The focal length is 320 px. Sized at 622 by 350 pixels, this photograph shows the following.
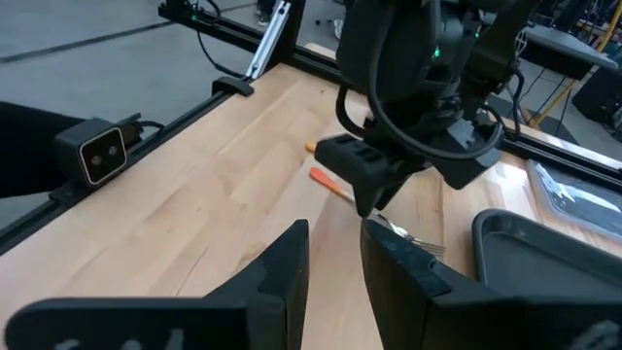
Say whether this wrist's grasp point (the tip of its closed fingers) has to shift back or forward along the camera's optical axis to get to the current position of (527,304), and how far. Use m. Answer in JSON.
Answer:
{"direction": "back", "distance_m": 0.072}

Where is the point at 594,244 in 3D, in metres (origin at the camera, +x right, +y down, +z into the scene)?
(0.383, 0.091, 0.417)

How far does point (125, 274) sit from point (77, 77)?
196.7cm

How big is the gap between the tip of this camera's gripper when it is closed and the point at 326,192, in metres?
0.255

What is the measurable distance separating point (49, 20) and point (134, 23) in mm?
529

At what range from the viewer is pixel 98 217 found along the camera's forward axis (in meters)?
0.265

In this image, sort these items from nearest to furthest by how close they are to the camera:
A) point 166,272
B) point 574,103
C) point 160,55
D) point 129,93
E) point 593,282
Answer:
point 166,272 → point 593,282 → point 129,93 → point 160,55 → point 574,103

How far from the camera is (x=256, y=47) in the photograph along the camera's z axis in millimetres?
614

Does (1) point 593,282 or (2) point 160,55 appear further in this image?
(2) point 160,55

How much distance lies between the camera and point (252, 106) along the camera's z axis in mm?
464

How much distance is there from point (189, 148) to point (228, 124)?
7.3 cm

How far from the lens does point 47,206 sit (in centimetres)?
25.9

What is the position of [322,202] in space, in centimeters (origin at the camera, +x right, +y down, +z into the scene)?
(1.5, 2.9, 34.8)

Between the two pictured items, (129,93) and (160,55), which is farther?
(160,55)

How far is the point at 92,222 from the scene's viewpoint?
0.260 meters

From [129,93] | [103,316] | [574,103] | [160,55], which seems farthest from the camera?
[574,103]

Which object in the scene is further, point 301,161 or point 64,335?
point 301,161

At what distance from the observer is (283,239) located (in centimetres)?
8.6

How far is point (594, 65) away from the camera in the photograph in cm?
80.4

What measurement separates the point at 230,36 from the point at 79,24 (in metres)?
2.273

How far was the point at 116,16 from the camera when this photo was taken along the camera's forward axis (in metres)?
2.446

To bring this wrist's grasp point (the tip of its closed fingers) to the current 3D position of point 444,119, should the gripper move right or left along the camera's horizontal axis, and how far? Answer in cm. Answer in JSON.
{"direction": "right", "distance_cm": 9.5}

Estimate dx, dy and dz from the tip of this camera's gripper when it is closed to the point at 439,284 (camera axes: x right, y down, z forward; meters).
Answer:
(0.016, 0.003, -0.047)

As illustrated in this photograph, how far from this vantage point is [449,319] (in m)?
0.053

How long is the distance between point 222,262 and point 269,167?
13.9cm

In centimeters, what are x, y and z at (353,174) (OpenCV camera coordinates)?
(3.2, -0.2, 22.8)

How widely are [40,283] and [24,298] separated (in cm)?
1.2
